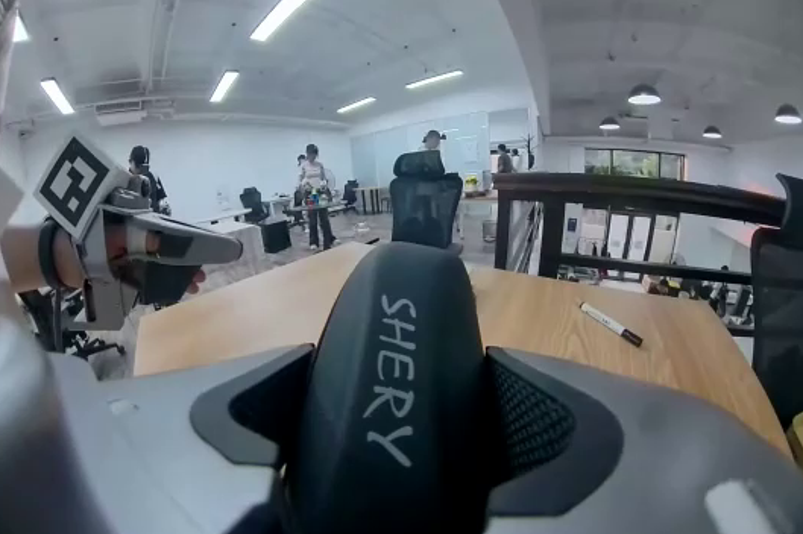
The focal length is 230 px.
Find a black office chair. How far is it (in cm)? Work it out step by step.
Location: (425, 208)
Edge pixels: (391, 183), (460, 194)
Span in the image = sqrt((460 - 391)**2 + (194 - 183)**2) = 70 px
Physical span ~ 47.1 cm
Distance from the camera = focal length * physical span / span in the image = 230 * 47.1 / 70 = 154.8 cm
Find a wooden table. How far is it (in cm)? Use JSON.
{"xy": [258, 310], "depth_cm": 47.2}
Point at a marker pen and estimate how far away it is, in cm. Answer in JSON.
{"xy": [607, 325], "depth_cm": 31.5}
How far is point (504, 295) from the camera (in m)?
0.479
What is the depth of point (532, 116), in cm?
388.8
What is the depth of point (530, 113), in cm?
388.0
